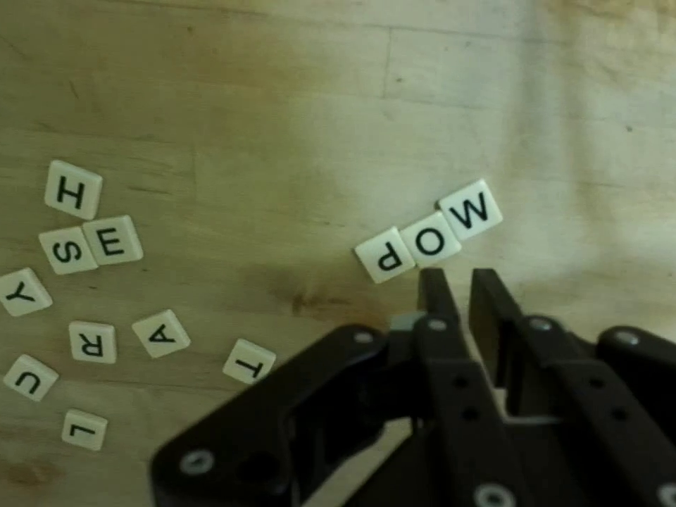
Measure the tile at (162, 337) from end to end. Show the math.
Actual size ≈ 1.9 cm
Opposite edges: (153, 314), (168, 353)
Apparent size = √((168 − 153)² + (353 − 314)²) = 42 px
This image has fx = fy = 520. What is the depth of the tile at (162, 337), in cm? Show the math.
Distance from the camera = focal length × actual size / apparent size = 520 × 1.9 / 42 = 23.5 cm
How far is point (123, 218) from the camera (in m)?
0.20
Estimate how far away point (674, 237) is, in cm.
20.0
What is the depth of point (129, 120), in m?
0.19
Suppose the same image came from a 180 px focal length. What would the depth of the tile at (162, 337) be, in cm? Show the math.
Distance from the camera = focal length × actual size / apparent size = 180 × 1.9 / 42 = 8.1 cm
